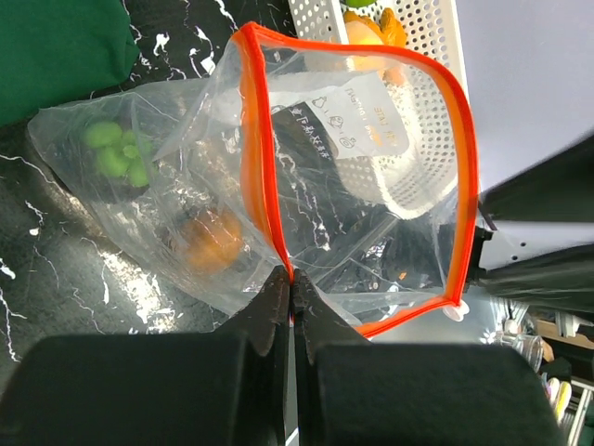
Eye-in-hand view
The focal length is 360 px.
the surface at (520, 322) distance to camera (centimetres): 99.6
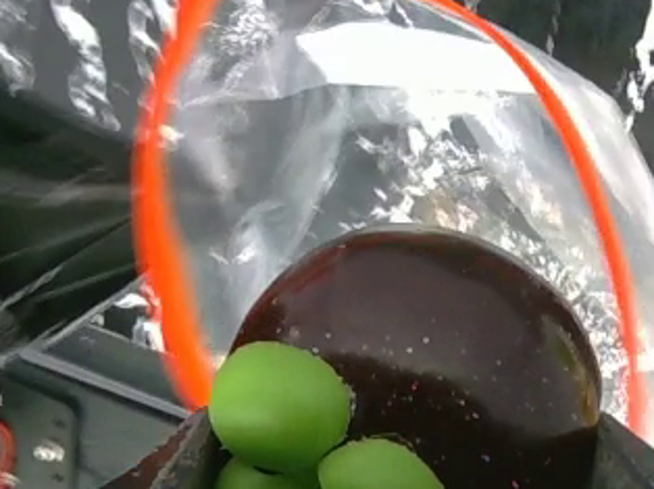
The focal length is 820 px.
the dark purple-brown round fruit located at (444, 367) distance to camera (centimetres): 12.2
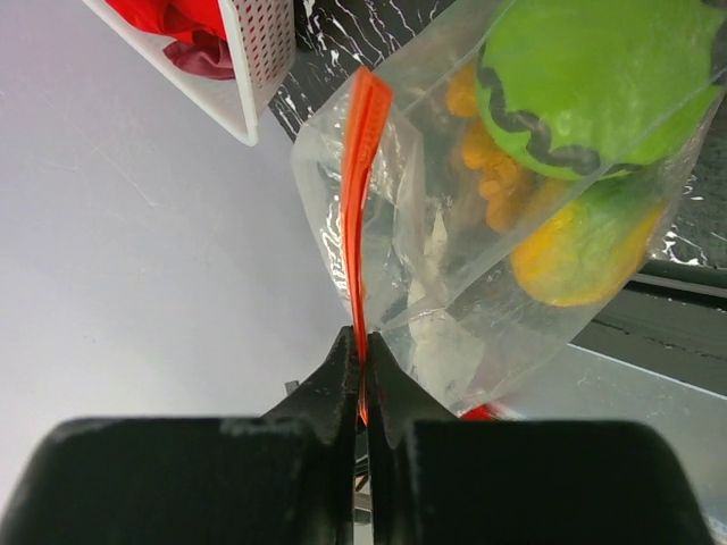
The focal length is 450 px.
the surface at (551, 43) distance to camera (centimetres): 17.4
